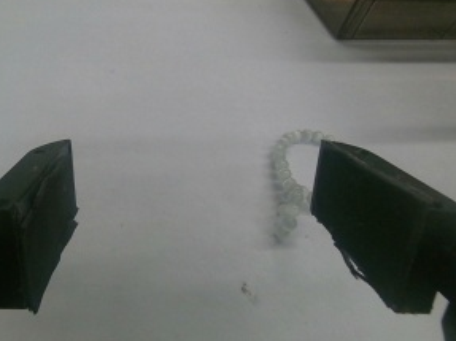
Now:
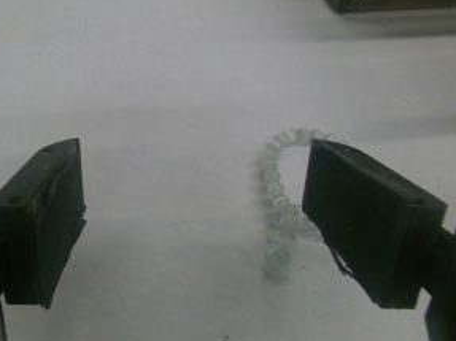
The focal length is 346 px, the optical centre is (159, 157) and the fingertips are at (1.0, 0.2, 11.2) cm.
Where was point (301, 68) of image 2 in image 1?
[306, 83]
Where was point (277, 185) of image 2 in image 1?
[286, 171]
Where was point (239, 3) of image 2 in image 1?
[252, 28]
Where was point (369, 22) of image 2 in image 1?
[365, 49]
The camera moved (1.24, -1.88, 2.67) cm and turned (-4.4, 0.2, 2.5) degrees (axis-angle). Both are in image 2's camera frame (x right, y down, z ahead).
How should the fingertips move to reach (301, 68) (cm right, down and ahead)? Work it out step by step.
Same point in image 1: (306, 83)
Lens distortion: small
With the camera's turn undone = (306, 83) rotated by (4.4, -0.2, -2.5) degrees = (304, 48)
Disparity in y = 48 - 68 = -20 px
Pixels from centre = 48 - 157 = -109 px
Depth = (focal length * move down - pixels from centre * move ahead) / disparity = (346 * (-1.88) - (-109) * 2.67) / (-20) = (-650.48 - (-291.03)) / (-20) = -359.45 / (-20) = 18.0 cm
Right of the camera = (x - centre x) * depth / focal length = (301 - 159) * 18.0 / 346 = 7.4 cm
Down from the camera = (y - centre y) * depth / focal length = (68 - 157) * 18.0 / 346 = -4.6 cm
From the fingertips = (right, down, depth) - fingertips = (7.4, -4.6, 18.0) - (1.0, 0.2, 11.2) = (6.4, -4.8, 6.8) cm
If I closed now, would that point be between the fingertips? no
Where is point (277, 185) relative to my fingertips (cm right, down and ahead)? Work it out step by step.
Same point in image 1: (286, 171)
Lens distortion: small
With the camera's turn undone = (286, 171) rotated by (4.4, -0.2, -2.5) degrees = (285, 139)
Disparity in y = 139 - 185 = -46 px
Pixels from centre = 139 - 157 = -18 px
Depth = (focal length * move down - pixels from centre * move ahead) / disparity = (346 * (-1.88) - (-18) * 2.67) / (-46) = (-650.48 - (-48.06)) / (-46) = -602.42 / (-46) = 13.1 cm
Right of the camera = (x - centre x) * depth / focal length = (277 - 159) * 13.1 / 346 = 4.5 cm
Down from the camera = (y - centre y) * depth / focal length = (185 - 157) * 13.1 / 346 = 1.1 cm
From the fingertips = (right, down, depth) - fingertips = (4.5, 1.1, 13.1) - (1.0, 0.2, 11.2) = (3.5, 0.9, 1.9) cm
If I closed now, would that point be between the fingertips? no
